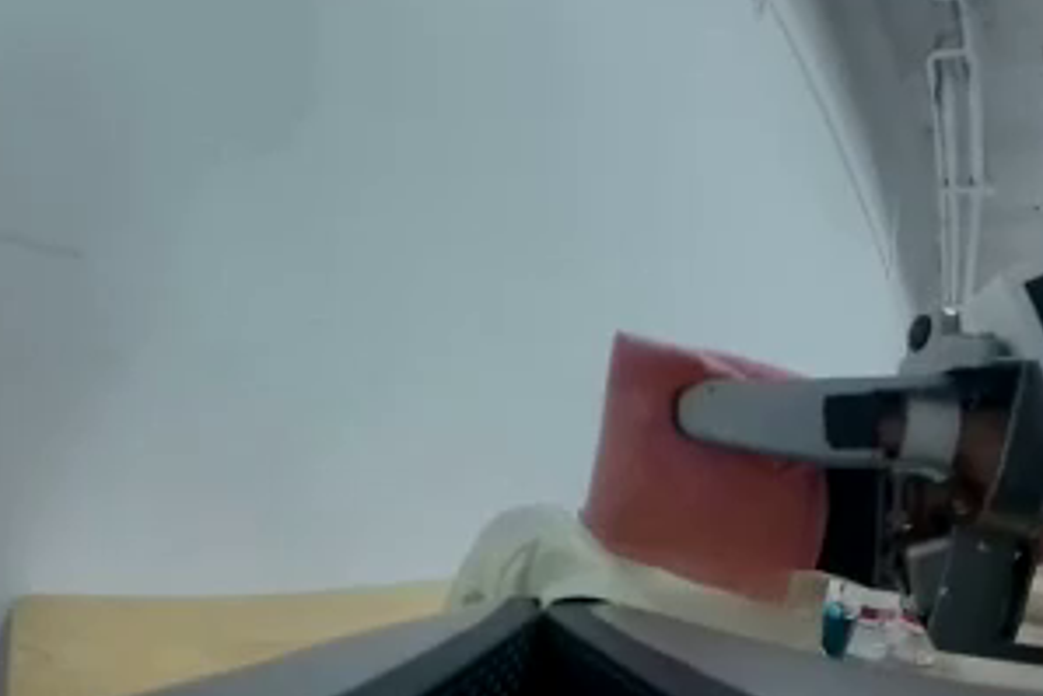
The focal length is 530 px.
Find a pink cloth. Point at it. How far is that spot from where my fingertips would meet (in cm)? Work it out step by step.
Where the fingertips would meet: pixel (570, 582), depth ~ 11.0 cm
Pink cloth: pixel (701, 512), depth ~ 20.6 cm
Ahead = object depth - fingertip depth = 20.6 - 11.0 = 9.6 cm
Right of the fingertips ~ 6.1 cm
Down from the fingertips ~ 1.8 cm
Distance = sqrt(ahead**2 + right**2 + down**2) = sqrt(9.6**2 + 6.1**2 + 1.8**2) = 11.5 cm
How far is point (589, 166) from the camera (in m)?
0.715
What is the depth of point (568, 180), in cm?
68.3
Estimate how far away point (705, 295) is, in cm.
100.1
